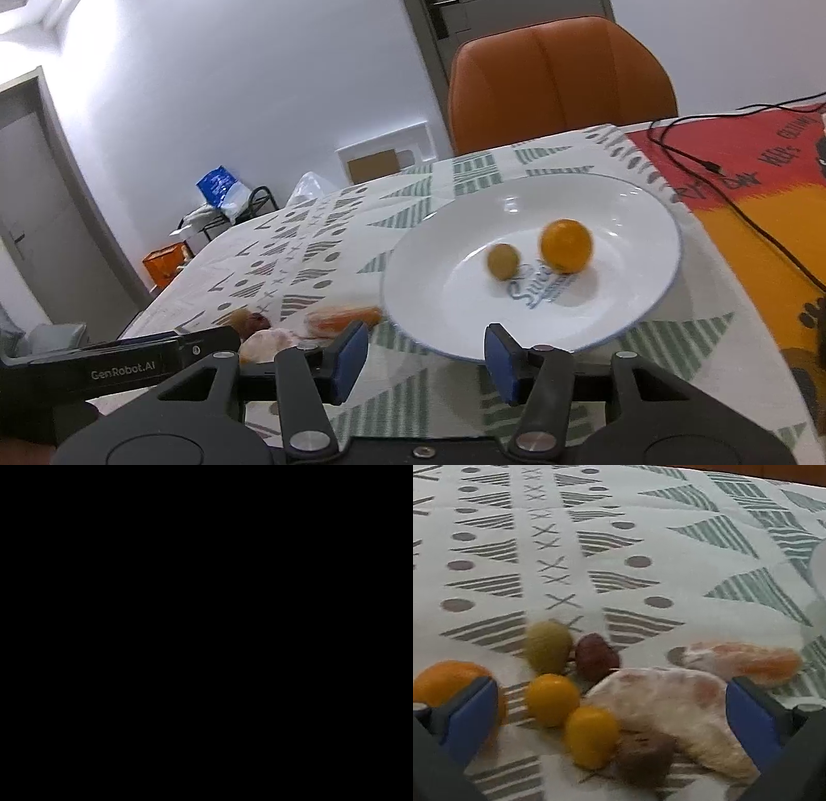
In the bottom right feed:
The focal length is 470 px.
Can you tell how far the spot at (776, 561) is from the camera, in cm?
approx. 36.5 cm
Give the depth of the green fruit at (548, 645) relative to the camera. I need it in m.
approx. 0.234 m
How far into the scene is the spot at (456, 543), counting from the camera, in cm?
approx. 32.2 cm
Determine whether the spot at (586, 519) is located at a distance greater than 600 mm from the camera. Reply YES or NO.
NO
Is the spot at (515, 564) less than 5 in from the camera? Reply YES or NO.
NO
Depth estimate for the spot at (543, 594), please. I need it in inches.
approx. 11.1 in
